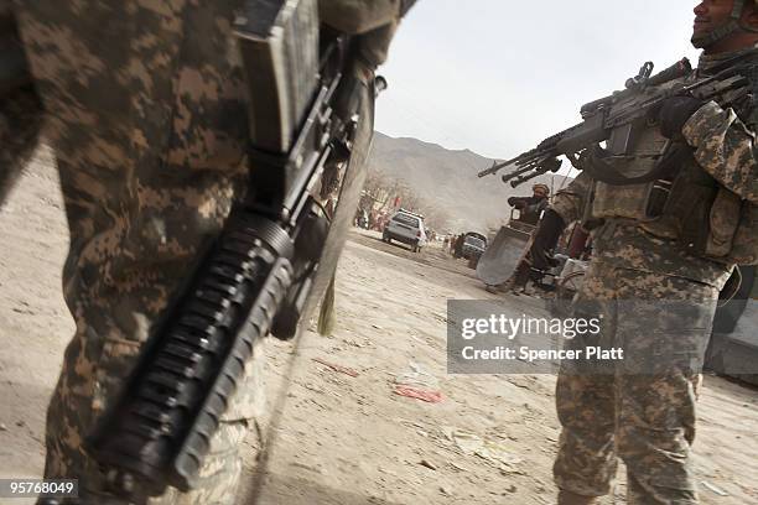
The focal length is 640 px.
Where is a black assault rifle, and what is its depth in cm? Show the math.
Position in the image: (624, 123)
Edges: (478, 175), (751, 66)
Apparent span = sqrt((751 - 478)**2 + (175 - 66)**2) = 294 px
Actual span ~ 92.0 cm
Depth = focal length * actual span / apparent span = 640 * 92.0 / 294 = 200.3 cm
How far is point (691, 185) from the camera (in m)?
1.512
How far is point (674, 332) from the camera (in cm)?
143.8
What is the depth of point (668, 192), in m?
1.527
